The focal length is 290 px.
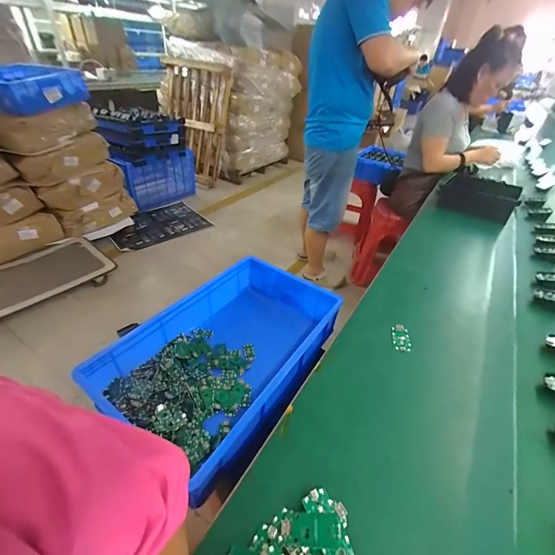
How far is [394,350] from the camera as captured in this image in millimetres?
549

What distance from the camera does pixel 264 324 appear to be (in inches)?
39.56

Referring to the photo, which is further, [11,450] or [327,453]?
[327,453]

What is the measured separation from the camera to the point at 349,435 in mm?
483

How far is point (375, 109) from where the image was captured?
139.7 centimetres

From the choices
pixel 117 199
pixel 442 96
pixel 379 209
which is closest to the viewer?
pixel 442 96

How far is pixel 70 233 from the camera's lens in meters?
1.991

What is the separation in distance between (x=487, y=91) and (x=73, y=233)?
249.3 centimetres

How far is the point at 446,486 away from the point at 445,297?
0.394 m

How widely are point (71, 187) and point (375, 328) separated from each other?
208.5 cm

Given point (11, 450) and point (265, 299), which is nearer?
point (11, 450)

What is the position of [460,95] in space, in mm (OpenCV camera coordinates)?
(831, -827, 1329)

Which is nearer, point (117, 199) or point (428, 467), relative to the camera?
point (428, 467)

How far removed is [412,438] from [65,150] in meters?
2.323

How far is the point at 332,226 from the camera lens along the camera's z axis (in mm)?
1666

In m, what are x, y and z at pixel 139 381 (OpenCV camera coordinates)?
(-0.363, 0.272, 0.768)

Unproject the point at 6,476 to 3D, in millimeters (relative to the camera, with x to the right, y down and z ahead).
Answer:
(-151, 111, 162)

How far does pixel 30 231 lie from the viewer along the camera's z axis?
1.772 metres

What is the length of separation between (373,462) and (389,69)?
1339mm

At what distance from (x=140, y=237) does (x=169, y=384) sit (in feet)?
5.487

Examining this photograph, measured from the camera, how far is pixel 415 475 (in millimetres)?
432

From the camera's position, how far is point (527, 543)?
36.2 centimetres

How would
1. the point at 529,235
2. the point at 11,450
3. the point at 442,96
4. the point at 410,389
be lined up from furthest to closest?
the point at 442,96
the point at 529,235
the point at 410,389
the point at 11,450
